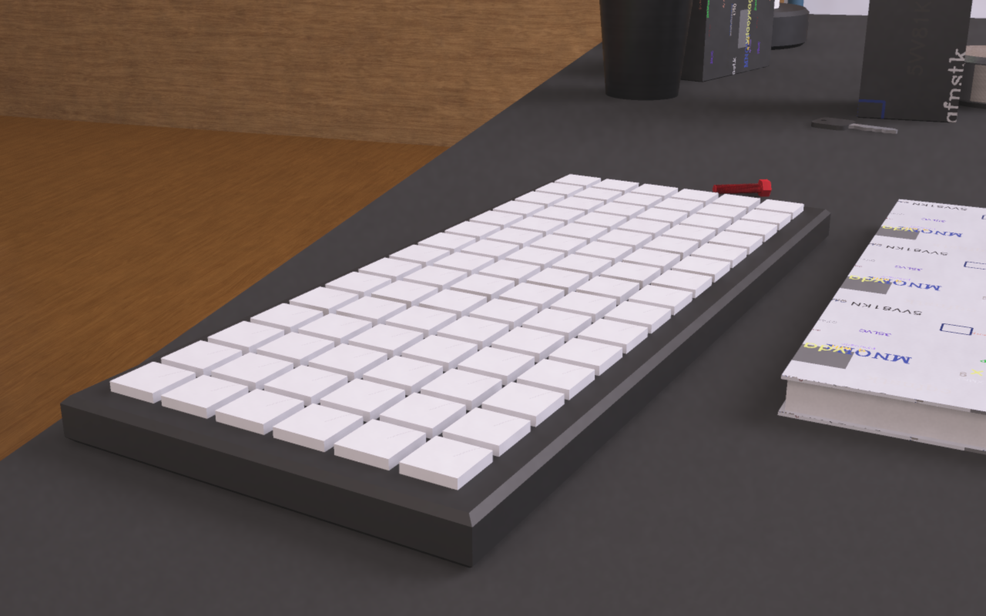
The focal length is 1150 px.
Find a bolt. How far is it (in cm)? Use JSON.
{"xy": [740, 189], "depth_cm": 56.8}
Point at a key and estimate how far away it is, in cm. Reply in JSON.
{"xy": [847, 125], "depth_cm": 73.2}
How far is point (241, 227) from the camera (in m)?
3.184
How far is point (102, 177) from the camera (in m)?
3.745
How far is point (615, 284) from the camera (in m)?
0.390
